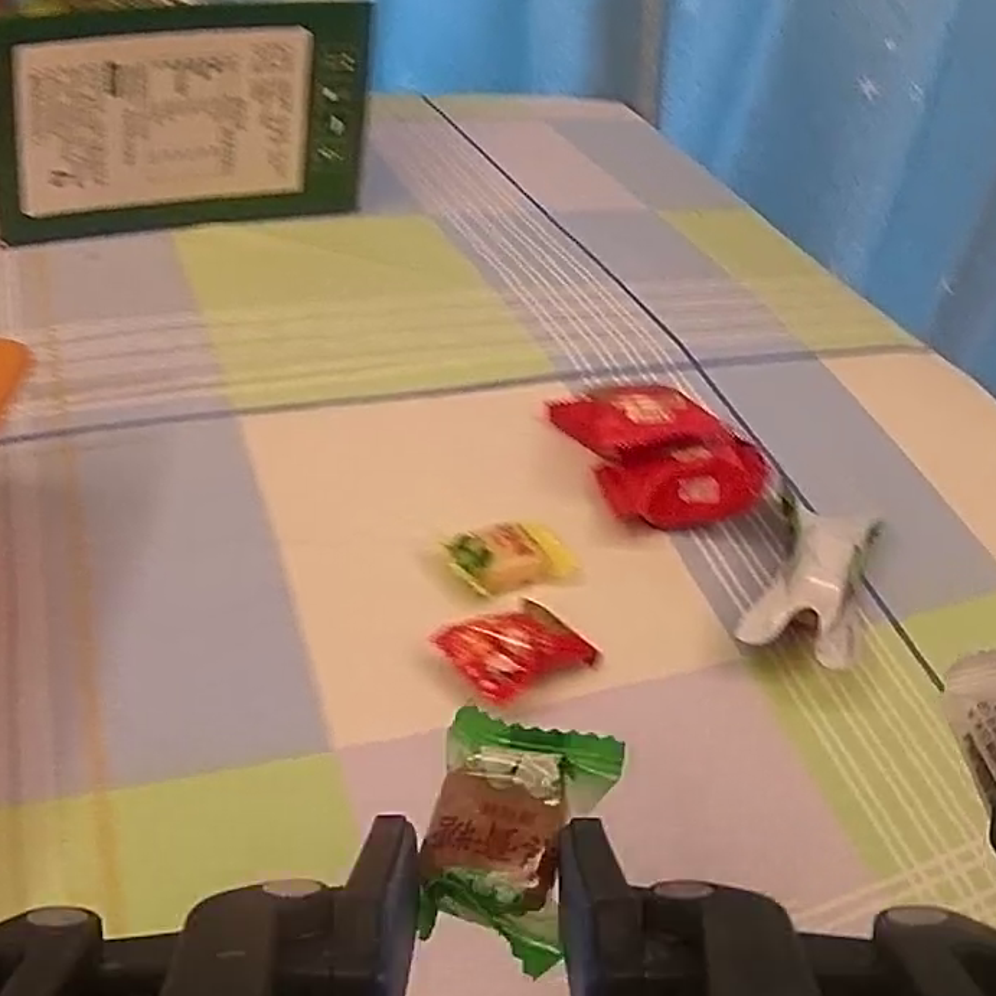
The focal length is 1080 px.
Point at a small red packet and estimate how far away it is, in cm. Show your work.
Position in the image: (621, 420)
Edges: (562, 432), (703, 406)
Size in pixels = sqrt((703 - 562)**2 + (432 - 406)**2) = 143 px
True size ~ 5.8 cm
Distance = focal length * true size / size in pixels = 1080 * 5.8 / 143 = 43.8 cm
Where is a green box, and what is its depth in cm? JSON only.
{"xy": [198, 94], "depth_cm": 50.0}
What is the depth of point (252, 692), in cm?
33.0
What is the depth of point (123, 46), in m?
0.47
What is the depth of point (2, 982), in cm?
8.4
